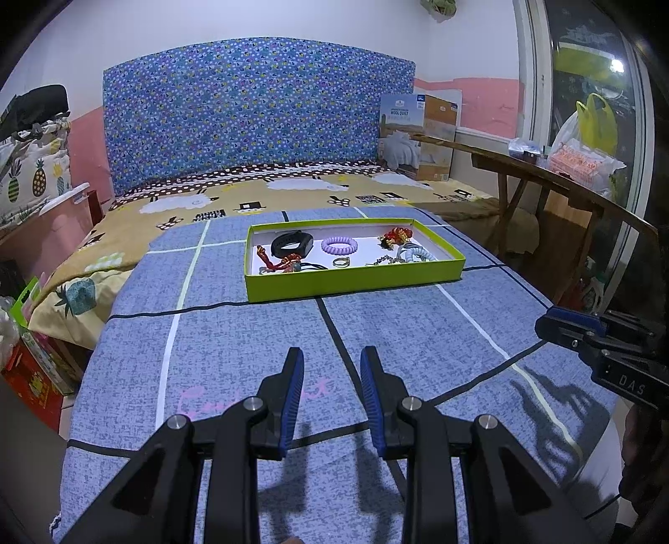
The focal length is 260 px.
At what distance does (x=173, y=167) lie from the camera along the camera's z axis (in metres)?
1.126

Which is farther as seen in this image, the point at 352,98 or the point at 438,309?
the point at 352,98

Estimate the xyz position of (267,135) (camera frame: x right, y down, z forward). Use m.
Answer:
(-0.361, -0.864, 1.251)

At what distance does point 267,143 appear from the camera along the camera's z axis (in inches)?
50.37

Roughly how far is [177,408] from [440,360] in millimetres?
225

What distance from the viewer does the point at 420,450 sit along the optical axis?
5.6cm

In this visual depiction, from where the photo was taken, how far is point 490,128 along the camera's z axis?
106.6cm

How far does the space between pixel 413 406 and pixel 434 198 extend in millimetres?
1072

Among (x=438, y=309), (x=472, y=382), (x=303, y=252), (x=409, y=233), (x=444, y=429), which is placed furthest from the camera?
(x=409, y=233)

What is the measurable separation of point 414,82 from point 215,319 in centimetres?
196.0

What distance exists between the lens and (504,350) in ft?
0.713

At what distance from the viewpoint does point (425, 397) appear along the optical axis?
179 mm

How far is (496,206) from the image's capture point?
910 mm

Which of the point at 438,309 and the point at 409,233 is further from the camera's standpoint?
the point at 409,233

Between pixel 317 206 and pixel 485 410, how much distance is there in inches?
28.90

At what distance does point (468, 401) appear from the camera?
17.1cm

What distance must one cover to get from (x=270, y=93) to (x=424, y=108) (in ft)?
2.755

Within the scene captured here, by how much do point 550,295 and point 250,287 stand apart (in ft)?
4.553

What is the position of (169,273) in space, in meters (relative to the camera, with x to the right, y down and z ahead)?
(-0.226, -0.021, 0.310)

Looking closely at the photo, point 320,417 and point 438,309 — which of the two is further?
point 438,309

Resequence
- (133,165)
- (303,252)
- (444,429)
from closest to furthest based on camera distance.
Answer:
(444,429) → (303,252) → (133,165)

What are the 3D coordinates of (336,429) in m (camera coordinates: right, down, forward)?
(0.004, 0.095, 0.156)

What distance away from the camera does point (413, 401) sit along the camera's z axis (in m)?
0.077
